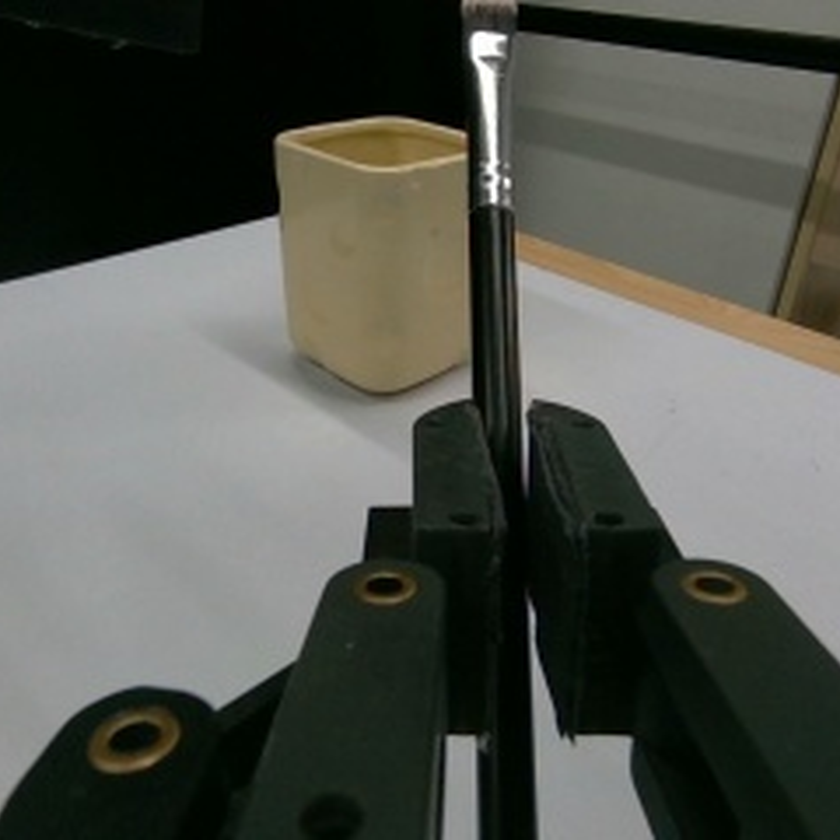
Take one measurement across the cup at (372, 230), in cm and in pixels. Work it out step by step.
Physical span ≈ 13.6 cm
Edges: (370, 121), (376, 393)
Apparent span = √((376 - 370)² + (393 - 121)²) = 272 px
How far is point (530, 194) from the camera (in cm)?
173.3
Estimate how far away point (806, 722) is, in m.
0.052
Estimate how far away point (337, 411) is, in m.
0.351
